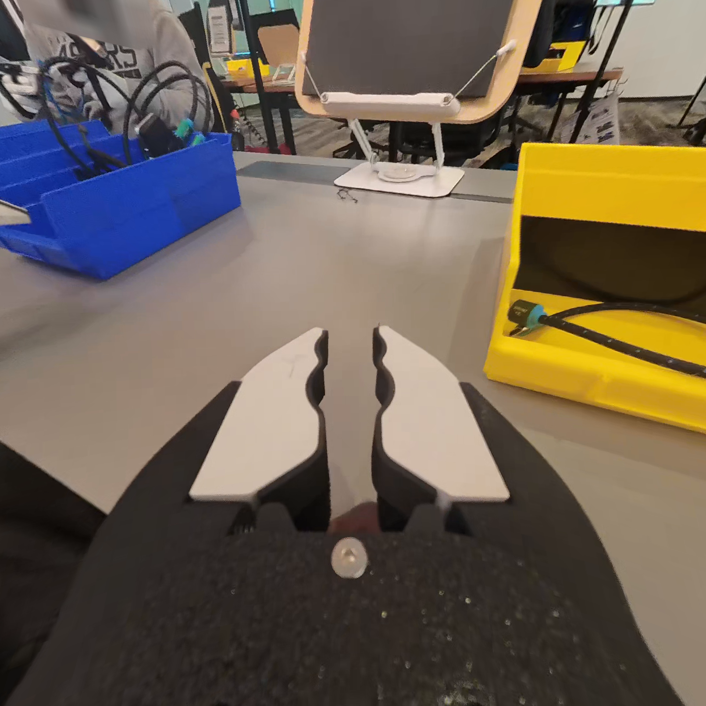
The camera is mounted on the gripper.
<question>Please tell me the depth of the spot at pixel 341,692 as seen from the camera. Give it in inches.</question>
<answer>about 1.5 in</answer>
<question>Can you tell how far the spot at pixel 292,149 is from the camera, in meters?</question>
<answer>about 2.747 m</answer>
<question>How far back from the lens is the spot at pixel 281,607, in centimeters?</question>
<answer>about 4.4 cm</answer>
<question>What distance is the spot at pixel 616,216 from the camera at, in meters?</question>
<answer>about 0.340 m</answer>
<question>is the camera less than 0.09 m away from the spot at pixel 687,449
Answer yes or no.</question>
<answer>no</answer>
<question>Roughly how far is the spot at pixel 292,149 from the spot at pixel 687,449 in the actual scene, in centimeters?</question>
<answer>about 331.0 cm</answer>
